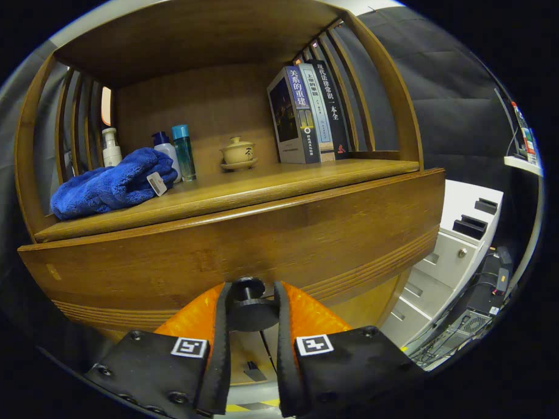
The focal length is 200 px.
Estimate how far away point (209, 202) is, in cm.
17.9
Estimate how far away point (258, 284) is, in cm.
15.5
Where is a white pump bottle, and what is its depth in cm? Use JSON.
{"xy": [110, 147], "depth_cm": 37.0}
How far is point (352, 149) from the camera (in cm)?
37.7
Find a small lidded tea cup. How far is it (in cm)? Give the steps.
Pixel: (238, 153)
Edge pixels: (222, 154), (254, 153)
Size in the image = √((254 − 222)² + (154 − 153)²) = 32 px
Real size ≈ 7.7 cm
Distance = focal length × real size ÷ size in the image = 200 × 7.7 ÷ 32 = 48.1 cm
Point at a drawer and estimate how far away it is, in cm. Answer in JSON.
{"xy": [236, 248], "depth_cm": 15.7}
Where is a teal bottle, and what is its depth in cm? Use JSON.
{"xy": [184, 151], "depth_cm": 43.1}
